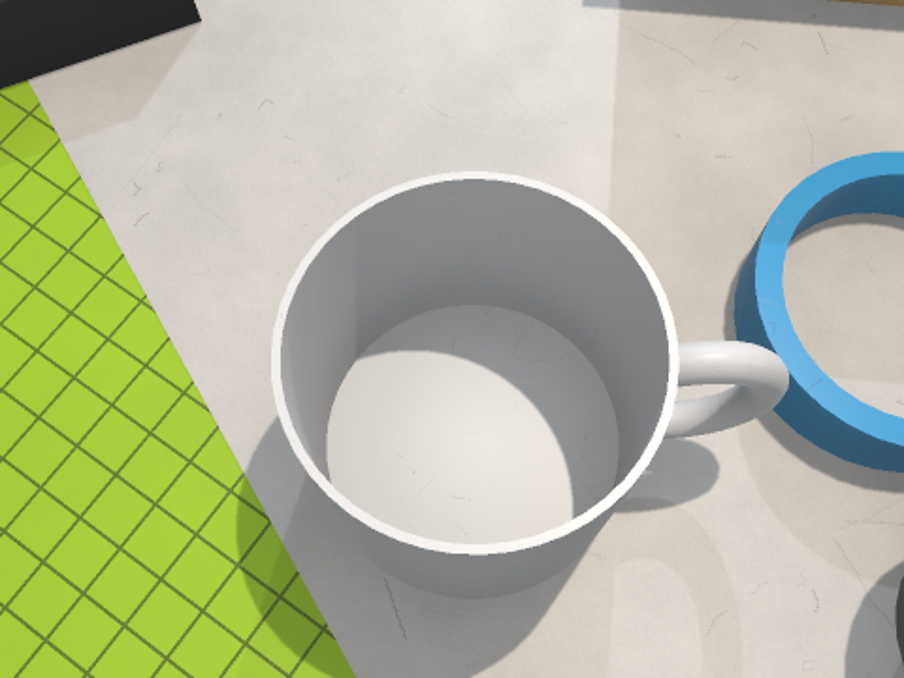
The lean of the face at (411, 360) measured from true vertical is 90°.
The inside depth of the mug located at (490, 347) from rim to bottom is 7.3 cm.
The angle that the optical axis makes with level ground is 69°.
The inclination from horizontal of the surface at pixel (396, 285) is 89°.
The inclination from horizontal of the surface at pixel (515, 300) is 89°.
